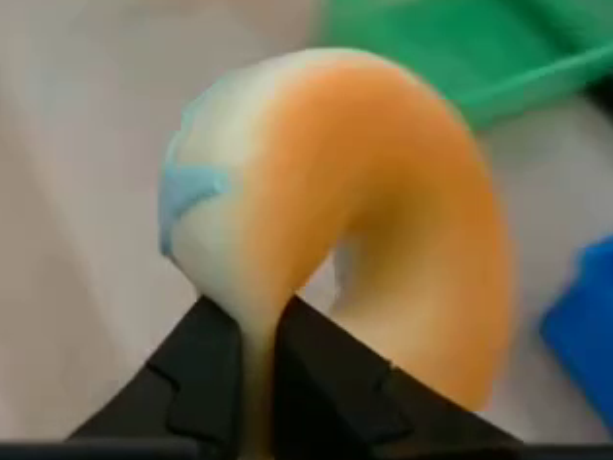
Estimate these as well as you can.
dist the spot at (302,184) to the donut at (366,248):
2.7 centimeters
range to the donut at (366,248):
12.0 centimeters
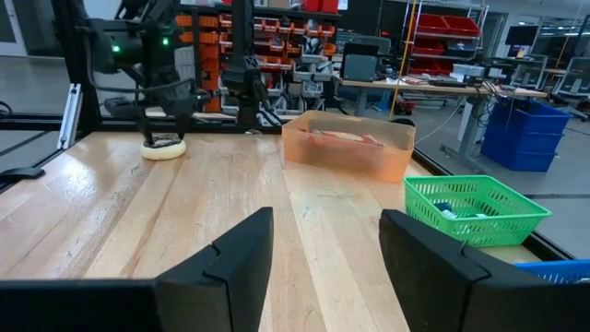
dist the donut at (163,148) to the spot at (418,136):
325.6 centimeters
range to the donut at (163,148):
57.6 centimeters
